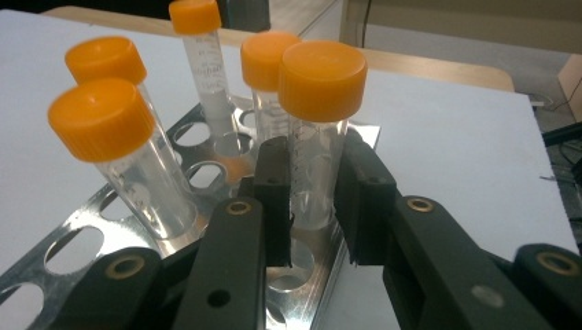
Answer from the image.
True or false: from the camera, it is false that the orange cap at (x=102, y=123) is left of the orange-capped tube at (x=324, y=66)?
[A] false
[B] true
A
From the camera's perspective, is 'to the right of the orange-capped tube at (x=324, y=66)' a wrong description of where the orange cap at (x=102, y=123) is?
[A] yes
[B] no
A
